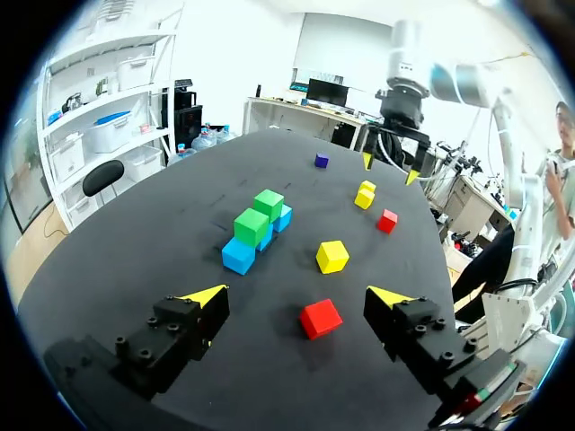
Query: So how far away from us is the yellow cube at (332, 256) in this picture?
Result: 23.2 cm
Query: I'm about to grab the yellow cube at (332, 256). How wide is it?
Result: 4.2 cm
Query: Taking depth into account, what's the distance between the red cube at (320, 318) and the yellow cube at (332, 256)?
Result: 8.6 cm
Query: Guess how far the red cube at (320, 318) is from the lens.
Result: 16.6 cm
